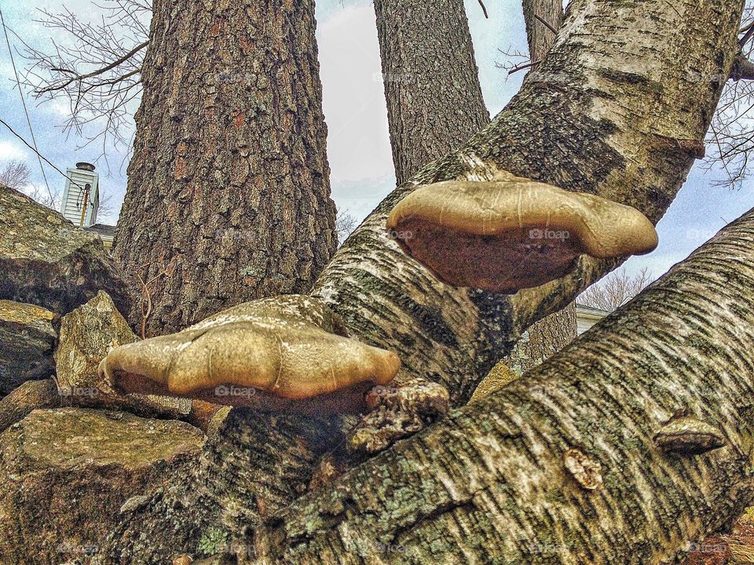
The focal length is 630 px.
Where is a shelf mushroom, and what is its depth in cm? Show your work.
Location: (257, 361)
Opposite edges: (101, 363), (398, 359)
Size in the image = √((398 − 101)² + (363 − 359)²) = 297 px
Real size ≈ 17.1 cm
Distance = focal length × real size / size in the image = 630 × 17.1 / 297 = 36.3 cm
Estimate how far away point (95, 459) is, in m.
0.543
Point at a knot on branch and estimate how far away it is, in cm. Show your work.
Location: (397, 414)
Opposite edges: (347, 445), (444, 387)
Size in the image = √((444 − 347)² + (445 − 387)²) = 113 px
Real size ≈ 7.1 cm
Distance = focal length × real size / size in the image = 630 × 7.1 / 113 = 39.6 cm
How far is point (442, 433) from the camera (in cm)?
38.9
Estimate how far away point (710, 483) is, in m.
0.387
